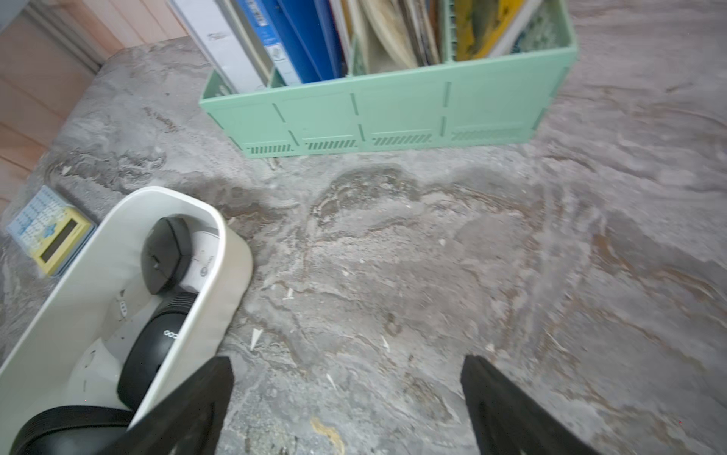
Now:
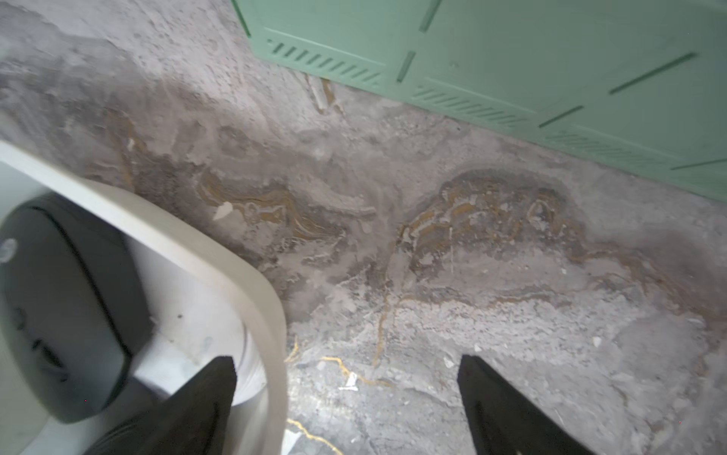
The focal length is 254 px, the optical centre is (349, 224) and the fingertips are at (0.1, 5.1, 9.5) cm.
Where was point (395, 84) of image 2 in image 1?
[298, 147]
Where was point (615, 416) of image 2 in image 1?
[472, 290]
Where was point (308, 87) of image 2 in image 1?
[268, 162]
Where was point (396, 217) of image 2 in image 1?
[309, 203]
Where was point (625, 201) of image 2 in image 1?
[437, 161]
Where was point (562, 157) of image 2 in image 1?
[394, 152]
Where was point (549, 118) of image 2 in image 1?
[360, 135]
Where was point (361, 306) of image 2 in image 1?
[293, 250]
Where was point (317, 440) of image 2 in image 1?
[271, 333]
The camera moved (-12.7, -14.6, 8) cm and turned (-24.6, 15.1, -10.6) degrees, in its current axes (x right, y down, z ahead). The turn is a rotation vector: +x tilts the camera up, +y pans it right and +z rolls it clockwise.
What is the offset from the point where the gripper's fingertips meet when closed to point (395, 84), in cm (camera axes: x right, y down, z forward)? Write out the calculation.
Same point in image 1: (298, 147)
Lens distortion: small
Corrected for the turn = (298, 147) rotated by (24.6, -15.1, 10.6) degrees = (228, -40)
Disparity in x = 228 − 395 = -167 px
Pixels from centre = 228 − 349 = -121 px
Depth = (focal length × move right − pixels from centre × move ahead) ÷ disparity = (254 × (-12.7) − (-121) × 8) ÷ (-167) = (-3225.8 − (-968)) ÷ (-167) = -2257.8 ÷ (-167) = 13.5 cm
Right of the camera ≈ 2.5 cm
Down from the camera ≈ -6.9 cm
Offset = (right, down, depth) − fingertips = (2.5, -6.9, 13.5) − (0.1, 5.1, 9.5) = (2.4, -12.0, 4.0) cm
Between the fingers? no
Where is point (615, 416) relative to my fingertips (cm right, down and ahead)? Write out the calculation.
Same point in image 1: (472, 290)
Lens distortion: small
Corrected for the turn = (472, 290) rotated by (24.6, -15.1, 10.6) degrees = (392, 192)
Disparity in y = 192 − 416 = -224 px
Pixels from centre = 192 − 224 = -32 px
Depth = (focal length × move down − pixels from centre × move ahead) ÷ disparity = (254 × (-14.6) − (-32) × 8) ÷ (-224) = (-3708.4 − (-256)) ÷ (-224) = -3452.4 ÷ (-224) = 15.4 cm
Right of the camera ≈ 16.2 cm
Down from the camera ≈ 10.8 cm
Offset = (right, down, depth) − fingertips = (16.2, 10.8, 15.4) − (0.1, 5.1, 9.5) = (16.1, 5.7, 5.9) cm
Between the fingers? no
